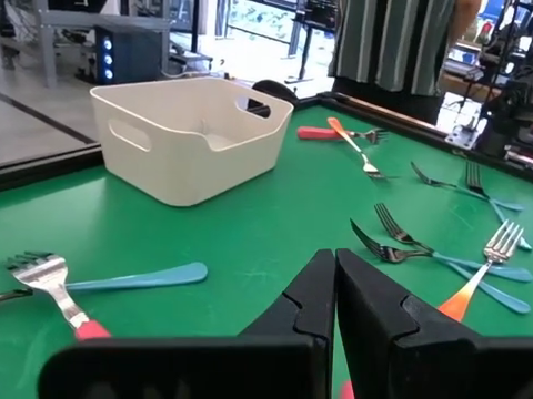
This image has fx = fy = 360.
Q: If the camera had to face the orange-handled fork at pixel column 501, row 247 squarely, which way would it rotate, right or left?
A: Right.
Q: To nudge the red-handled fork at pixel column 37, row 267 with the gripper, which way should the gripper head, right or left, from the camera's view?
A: Left.
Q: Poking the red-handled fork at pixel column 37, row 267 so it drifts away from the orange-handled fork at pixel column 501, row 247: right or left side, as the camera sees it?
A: Right.
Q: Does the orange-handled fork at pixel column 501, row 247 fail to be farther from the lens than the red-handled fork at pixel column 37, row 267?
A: No.
